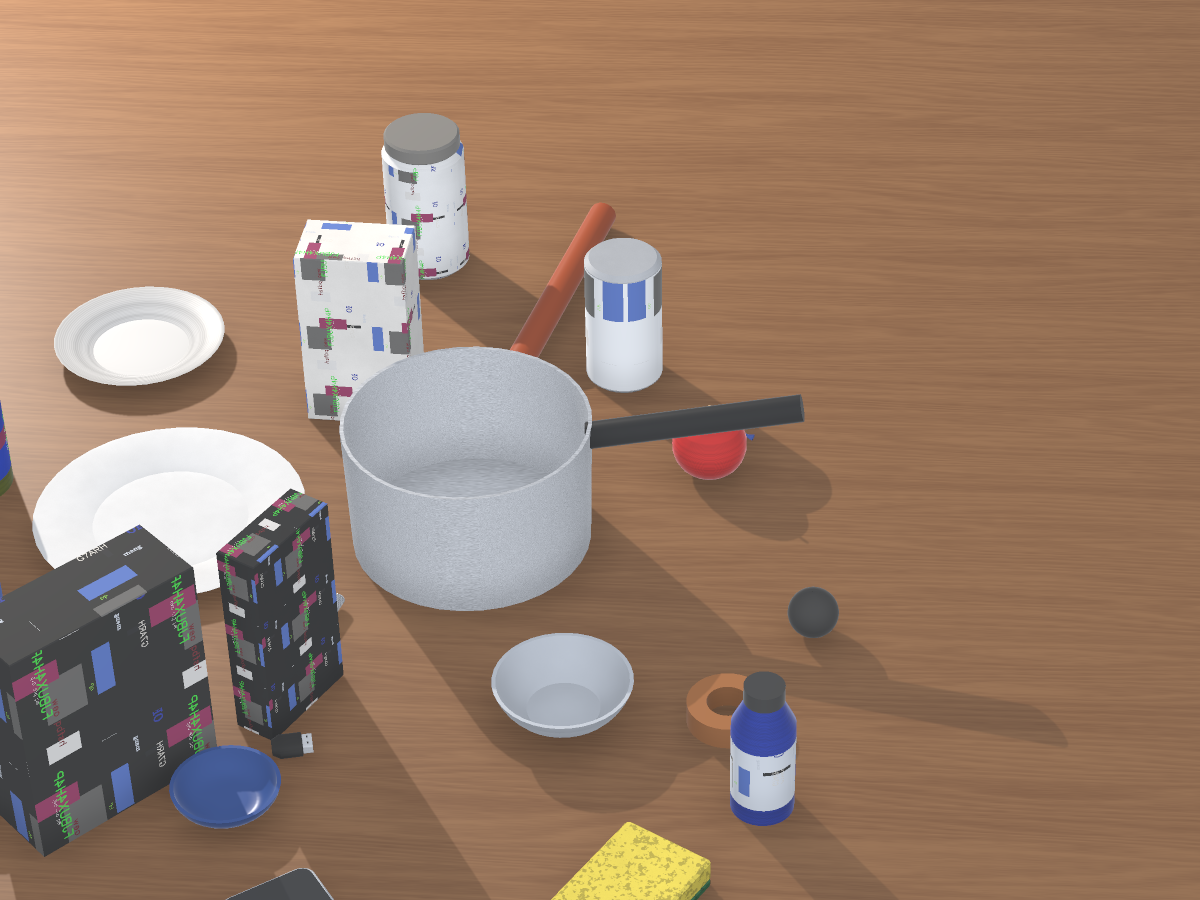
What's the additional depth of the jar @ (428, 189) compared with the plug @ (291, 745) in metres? 0.43
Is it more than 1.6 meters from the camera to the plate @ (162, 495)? Yes.
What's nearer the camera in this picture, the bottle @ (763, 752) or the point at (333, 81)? bottle @ (763, 752)
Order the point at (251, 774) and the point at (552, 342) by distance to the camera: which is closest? point at (251, 774)
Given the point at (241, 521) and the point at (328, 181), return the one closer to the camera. point at (241, 521)
